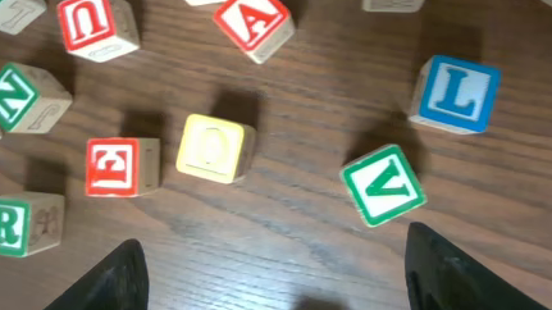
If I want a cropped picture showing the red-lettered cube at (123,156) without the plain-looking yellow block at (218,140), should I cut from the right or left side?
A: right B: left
A
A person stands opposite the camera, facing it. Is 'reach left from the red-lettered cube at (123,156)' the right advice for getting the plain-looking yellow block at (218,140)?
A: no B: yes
B
